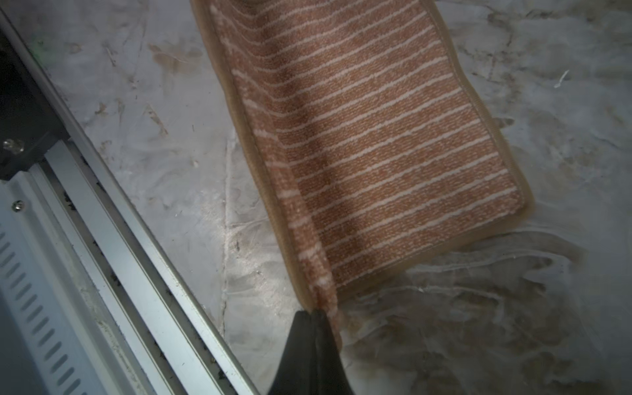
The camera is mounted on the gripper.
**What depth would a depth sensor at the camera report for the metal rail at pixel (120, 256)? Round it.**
Approx. 7 inches

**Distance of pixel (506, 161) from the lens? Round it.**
Approx. 6 inches

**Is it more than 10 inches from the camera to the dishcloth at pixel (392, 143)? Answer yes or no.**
No

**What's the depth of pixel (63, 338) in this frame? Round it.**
Approx. 7 inches

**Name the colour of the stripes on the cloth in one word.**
White

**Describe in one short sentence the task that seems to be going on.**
The gripper seems to be handling a cloth by its corner, perhaps to fold or spread it.

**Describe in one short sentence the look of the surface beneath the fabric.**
The surface has a marbled look, with grey and brownish veins and patches.

